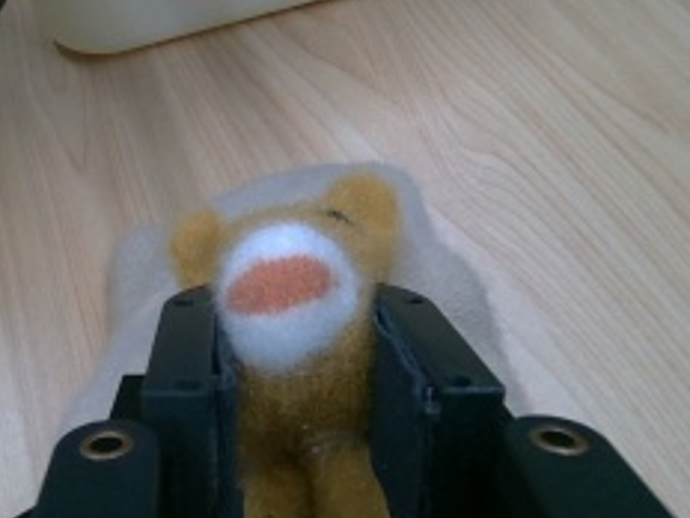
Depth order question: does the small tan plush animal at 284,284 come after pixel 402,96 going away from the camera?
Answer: No
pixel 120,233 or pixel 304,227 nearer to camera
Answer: pixel 304,227
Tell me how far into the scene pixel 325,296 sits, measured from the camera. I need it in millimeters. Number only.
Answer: 74
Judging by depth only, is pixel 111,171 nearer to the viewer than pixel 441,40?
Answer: Yes
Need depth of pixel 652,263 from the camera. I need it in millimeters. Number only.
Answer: 250
